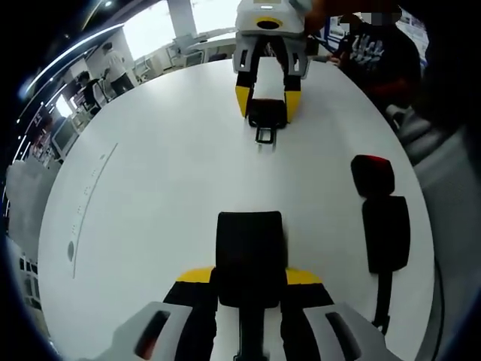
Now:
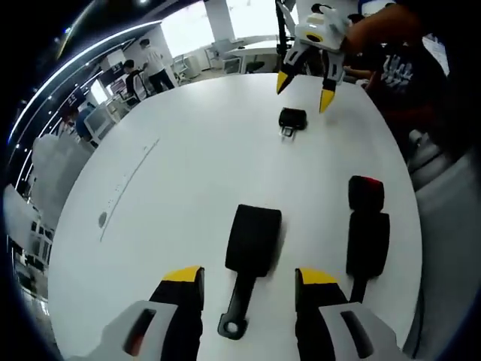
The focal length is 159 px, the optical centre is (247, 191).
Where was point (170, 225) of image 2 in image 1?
[139, 250]
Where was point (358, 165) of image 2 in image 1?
[353, 144]
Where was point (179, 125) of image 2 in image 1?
[137, 125]
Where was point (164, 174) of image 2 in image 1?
[123, 185]
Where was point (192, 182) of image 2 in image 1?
[156, 190]
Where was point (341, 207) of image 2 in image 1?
[348, 195]
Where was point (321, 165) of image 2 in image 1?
[314, 147]
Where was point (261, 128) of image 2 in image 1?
[233, 112]
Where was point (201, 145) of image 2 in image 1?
[162, 142]
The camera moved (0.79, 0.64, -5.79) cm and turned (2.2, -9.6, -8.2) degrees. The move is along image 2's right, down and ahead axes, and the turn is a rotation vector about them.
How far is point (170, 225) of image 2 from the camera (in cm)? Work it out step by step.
Same point in image 1: (139, 250)
Lens distortion: too large to triangulate
Estimated depth ≈ 22.2 cm
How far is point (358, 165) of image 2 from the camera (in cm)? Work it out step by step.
Same point in image 1: (353, 144)
Lens distortion: too large to triangulate
Estimated depth ≈ 22.2 cm
